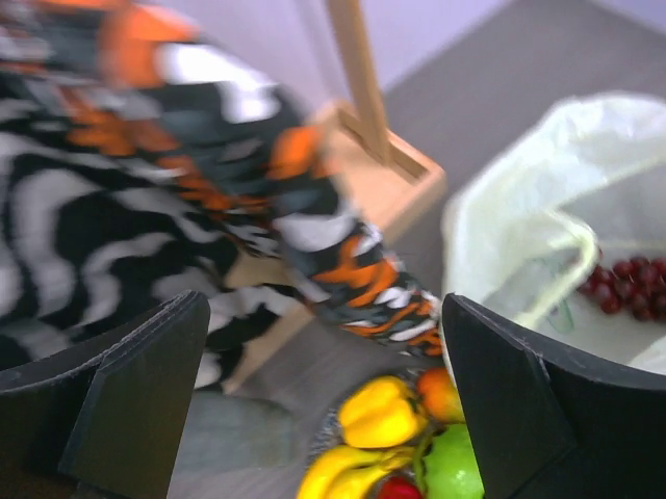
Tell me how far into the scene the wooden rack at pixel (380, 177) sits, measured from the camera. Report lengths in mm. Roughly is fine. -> 643
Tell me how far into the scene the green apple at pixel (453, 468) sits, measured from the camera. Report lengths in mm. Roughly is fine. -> 371
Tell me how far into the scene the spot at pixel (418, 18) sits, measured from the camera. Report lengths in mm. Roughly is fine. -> 653
